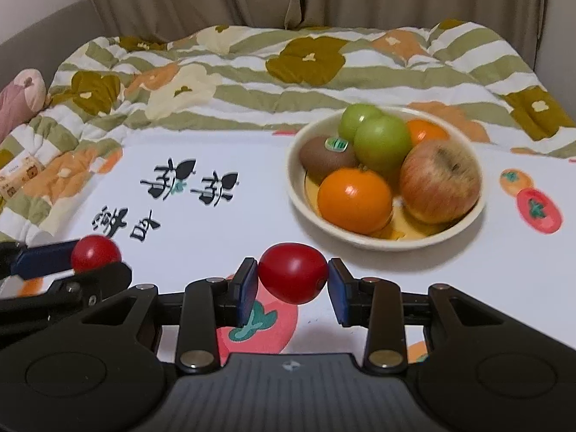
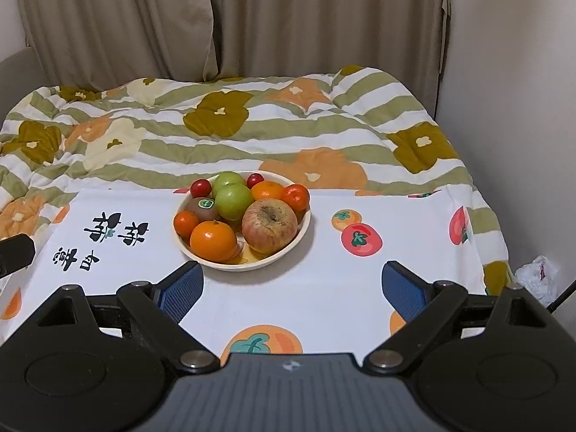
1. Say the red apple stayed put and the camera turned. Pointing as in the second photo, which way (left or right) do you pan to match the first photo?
left
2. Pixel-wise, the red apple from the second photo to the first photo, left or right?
right
